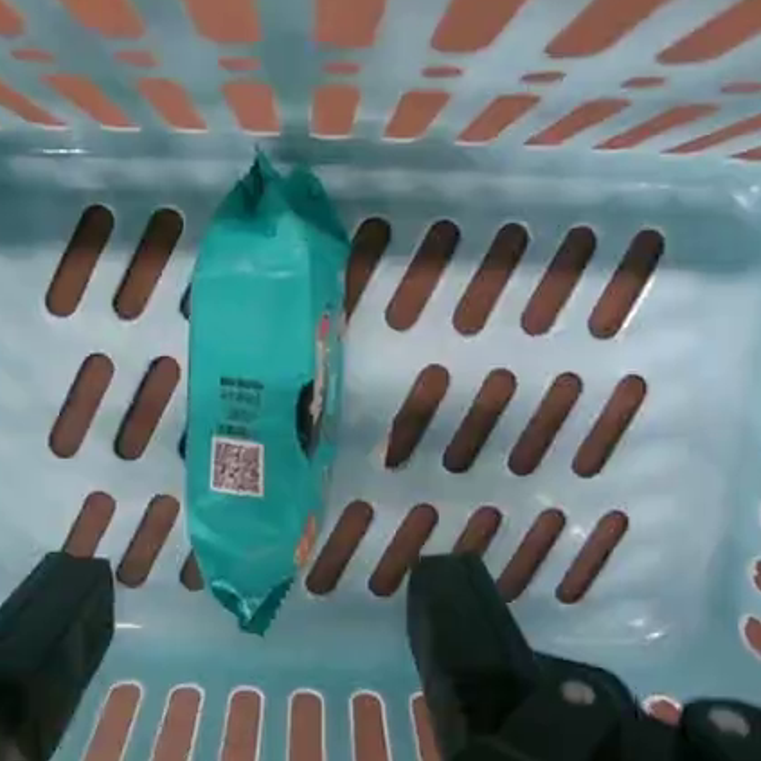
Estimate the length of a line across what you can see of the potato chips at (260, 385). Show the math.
Real size ≈ 12.3 cm
Opposite edges: (250, 632), (270, 163)
Apparent size = √((270 - 250)² + (632 - 163)²) = 469 px
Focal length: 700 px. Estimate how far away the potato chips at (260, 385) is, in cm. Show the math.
Distance = focal length × real size / apparent size = 700 × 12.3 / 469 = 18.4 cm
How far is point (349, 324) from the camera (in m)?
0.22
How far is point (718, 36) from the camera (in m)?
0.11
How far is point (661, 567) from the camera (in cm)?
23.7
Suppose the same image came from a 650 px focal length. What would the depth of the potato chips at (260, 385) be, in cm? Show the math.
Distance = focal length × real size / apparent size = 650 × 12.3 / 469 = 17.0 cm
